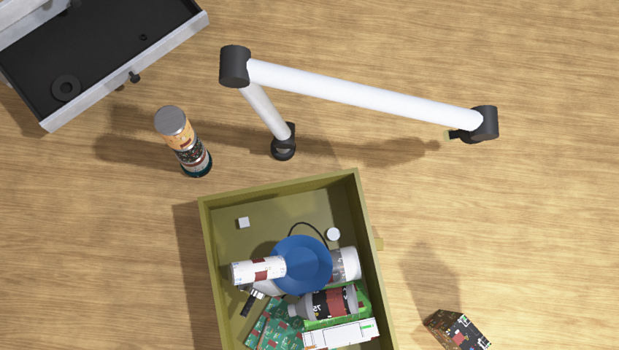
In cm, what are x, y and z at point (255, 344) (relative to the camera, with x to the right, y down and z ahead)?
(-13.8, 43.6, 132.5)

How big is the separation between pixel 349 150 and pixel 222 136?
1.184 feet

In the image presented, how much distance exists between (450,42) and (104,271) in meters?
1.184

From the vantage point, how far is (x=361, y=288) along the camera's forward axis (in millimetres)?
1331

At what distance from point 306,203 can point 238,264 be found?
1.004 ft

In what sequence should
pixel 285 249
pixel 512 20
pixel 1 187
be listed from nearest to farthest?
pixel 285 249 < pixel 1 187 < pixel 512 20

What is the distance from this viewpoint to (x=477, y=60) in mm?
1556

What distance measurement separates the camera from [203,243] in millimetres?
1386

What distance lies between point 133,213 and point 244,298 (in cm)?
37.6

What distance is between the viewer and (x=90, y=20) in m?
1.381

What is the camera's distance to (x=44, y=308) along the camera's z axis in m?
1.323

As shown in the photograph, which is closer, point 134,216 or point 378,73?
point 134,216

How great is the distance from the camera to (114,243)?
1.368 m

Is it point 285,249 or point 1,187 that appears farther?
point 1,187

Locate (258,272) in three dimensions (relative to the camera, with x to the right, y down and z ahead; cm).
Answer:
(-12.0, 22.7, 120.2)

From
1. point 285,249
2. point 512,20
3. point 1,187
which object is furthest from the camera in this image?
point 512,20

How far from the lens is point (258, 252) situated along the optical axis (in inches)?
54.70

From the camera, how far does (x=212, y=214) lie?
1400mm

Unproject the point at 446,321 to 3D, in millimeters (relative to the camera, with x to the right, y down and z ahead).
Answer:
(336, 361, 1266)

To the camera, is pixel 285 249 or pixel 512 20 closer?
pixel 285 249

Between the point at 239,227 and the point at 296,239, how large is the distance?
212 mm

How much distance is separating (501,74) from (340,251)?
74.3 centimetres

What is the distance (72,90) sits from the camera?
1.320 meters
